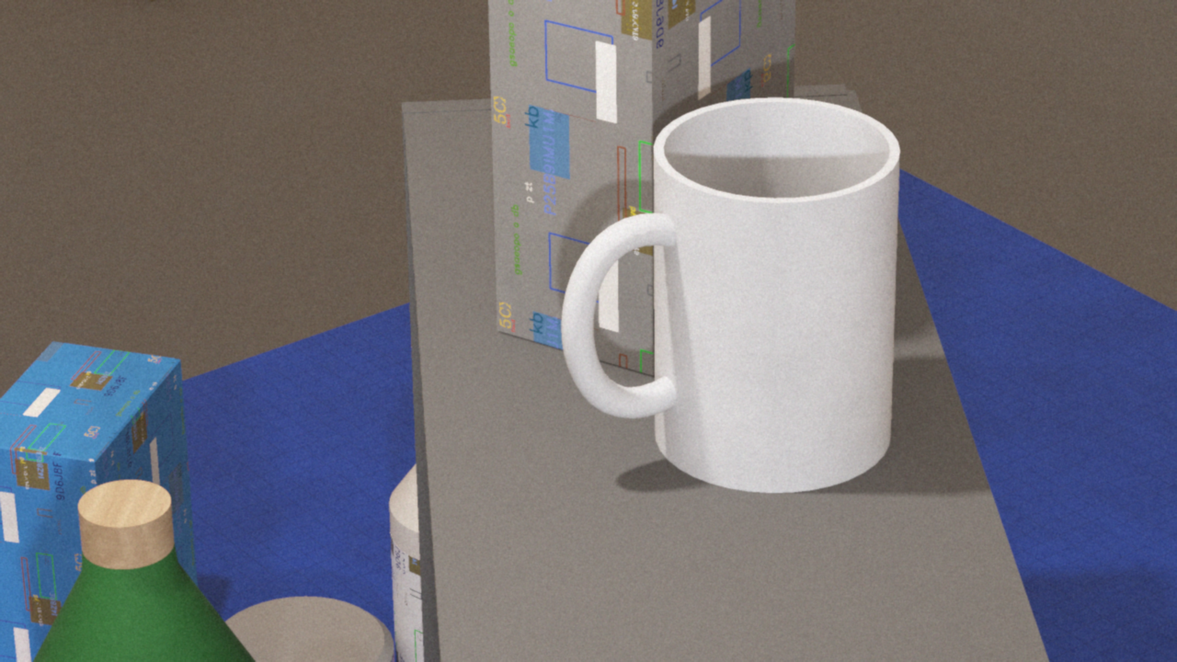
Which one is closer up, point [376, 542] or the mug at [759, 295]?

the mug at [759, 295]

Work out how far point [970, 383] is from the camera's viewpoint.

1.87 meters

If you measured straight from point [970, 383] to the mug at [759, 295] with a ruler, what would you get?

0.78 meters

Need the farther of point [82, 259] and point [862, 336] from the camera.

point [82, 259]

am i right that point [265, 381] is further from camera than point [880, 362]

yes

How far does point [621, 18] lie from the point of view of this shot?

1.15 meters

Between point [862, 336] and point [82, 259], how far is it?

2.56 meters

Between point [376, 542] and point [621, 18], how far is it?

0.63 meters

